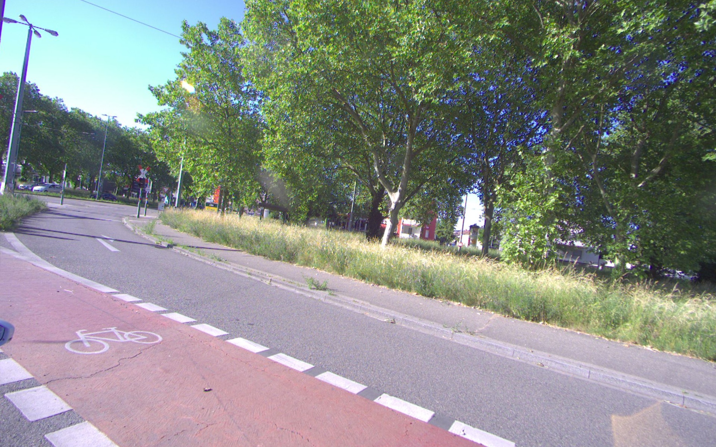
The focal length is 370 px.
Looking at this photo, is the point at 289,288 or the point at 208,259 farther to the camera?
the point at 208,259

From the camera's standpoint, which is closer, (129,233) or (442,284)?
(442,284)

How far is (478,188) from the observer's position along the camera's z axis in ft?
123

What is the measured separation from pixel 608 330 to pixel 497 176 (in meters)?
27.3

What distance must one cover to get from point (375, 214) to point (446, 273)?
23.3 m

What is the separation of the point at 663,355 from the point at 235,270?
973cm

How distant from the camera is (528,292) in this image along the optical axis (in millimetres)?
7698

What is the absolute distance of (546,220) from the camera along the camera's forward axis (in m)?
13.2

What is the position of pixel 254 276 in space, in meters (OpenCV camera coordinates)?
(-2.84, 1.12, 9.92)

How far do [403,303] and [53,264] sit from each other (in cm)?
749

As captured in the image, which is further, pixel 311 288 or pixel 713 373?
pixel 311 288

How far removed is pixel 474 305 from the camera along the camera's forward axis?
8613 millimetres

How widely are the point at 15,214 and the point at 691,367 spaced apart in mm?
21941

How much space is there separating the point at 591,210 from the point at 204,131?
2577 cm

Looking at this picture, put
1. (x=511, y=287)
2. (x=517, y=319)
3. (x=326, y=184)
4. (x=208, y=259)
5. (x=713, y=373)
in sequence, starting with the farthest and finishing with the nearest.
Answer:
(x=326, y=184)
(x=208, y=259)
(x=511, y=287)
(x=517, y=319)
(x=713, y=373)

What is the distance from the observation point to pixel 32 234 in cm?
1226

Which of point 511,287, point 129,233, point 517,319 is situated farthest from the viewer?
point 129,233

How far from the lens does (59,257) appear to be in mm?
8700

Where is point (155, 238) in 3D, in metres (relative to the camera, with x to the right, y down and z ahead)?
(-8.95, 0.20, 16.11)

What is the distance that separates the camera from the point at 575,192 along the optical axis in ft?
81.3

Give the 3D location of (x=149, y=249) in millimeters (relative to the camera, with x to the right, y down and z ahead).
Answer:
(-7361, 542, 12893)

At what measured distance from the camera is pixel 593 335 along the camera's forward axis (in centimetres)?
708

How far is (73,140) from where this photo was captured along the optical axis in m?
68.8
